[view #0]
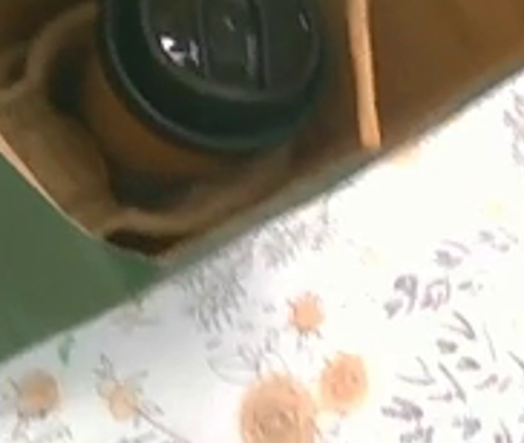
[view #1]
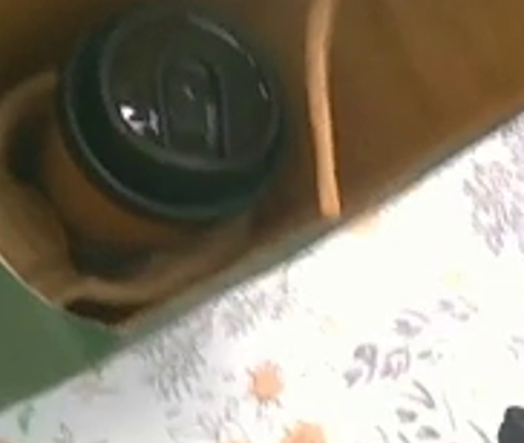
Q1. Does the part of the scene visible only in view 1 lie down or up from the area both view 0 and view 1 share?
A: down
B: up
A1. B: up

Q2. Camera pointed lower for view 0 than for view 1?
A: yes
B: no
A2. A: yes

